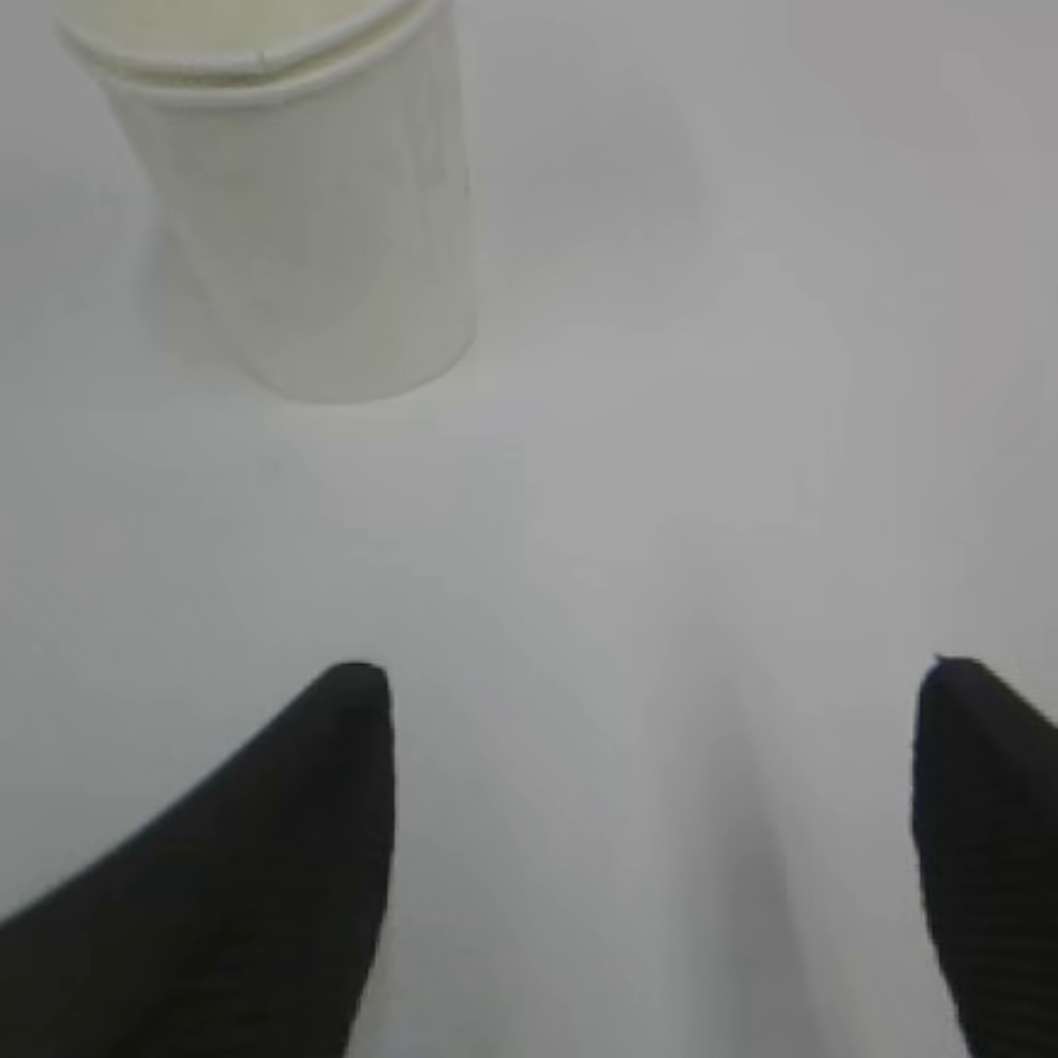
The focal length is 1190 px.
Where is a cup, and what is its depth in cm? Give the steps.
Location: (294, 151)
Edges: (136, 152), (465, 140)
Size in the image = √((465 - 136)² + (152 - 140)²) = 329 px
Real size ≈ 5.7 cm
Depth = focal length · real size / size in the image = 1190 · 5.7 / 329 = 20.6 cm
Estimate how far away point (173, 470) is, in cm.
23.8
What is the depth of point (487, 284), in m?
0.27
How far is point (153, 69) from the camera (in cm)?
18.0
